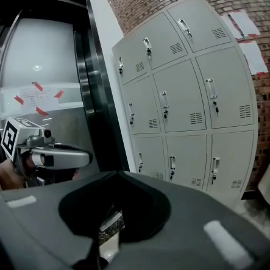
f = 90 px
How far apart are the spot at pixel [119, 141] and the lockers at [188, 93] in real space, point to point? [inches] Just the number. 23.3
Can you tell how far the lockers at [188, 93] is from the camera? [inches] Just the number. 19.2
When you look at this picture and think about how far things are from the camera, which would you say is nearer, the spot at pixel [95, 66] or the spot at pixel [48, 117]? spot at pixel [48, 117]
